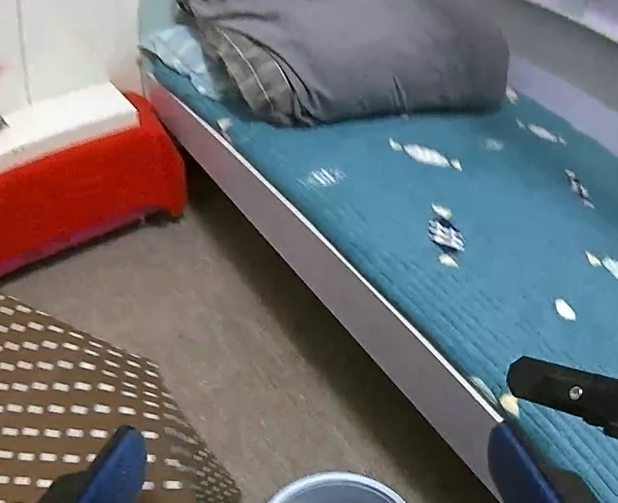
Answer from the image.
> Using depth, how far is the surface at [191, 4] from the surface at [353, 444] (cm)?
123.7cm
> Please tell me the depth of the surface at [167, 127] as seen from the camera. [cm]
126.2cm
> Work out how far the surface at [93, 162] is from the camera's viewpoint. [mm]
1060mm
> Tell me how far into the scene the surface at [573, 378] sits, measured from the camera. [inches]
5.6in
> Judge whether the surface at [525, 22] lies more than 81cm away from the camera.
yes
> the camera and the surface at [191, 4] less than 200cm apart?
yes
